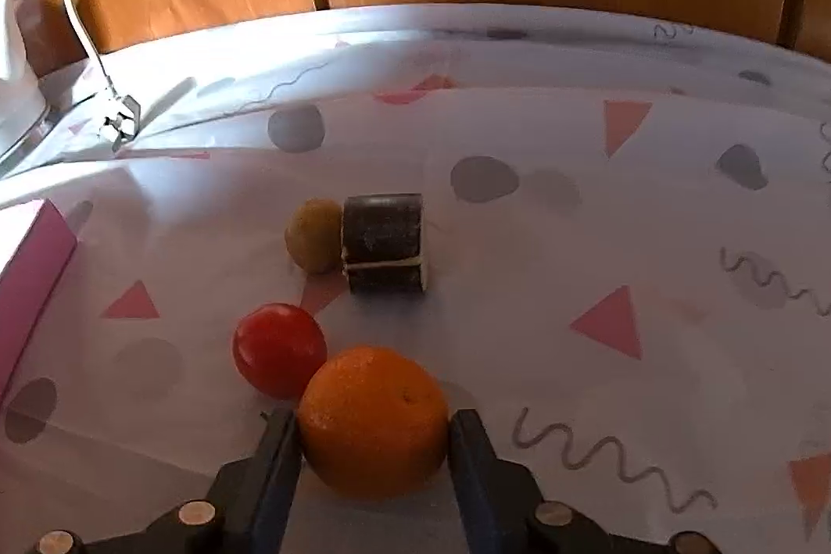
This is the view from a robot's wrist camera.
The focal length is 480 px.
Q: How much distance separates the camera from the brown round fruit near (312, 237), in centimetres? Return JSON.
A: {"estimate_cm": 17}
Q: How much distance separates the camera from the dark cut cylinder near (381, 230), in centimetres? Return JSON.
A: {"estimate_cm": 15}
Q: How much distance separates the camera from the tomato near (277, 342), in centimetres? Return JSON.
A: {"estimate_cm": 14}
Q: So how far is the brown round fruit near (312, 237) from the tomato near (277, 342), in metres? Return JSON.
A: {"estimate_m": 0.05}
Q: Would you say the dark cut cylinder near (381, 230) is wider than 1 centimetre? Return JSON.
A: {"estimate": true}
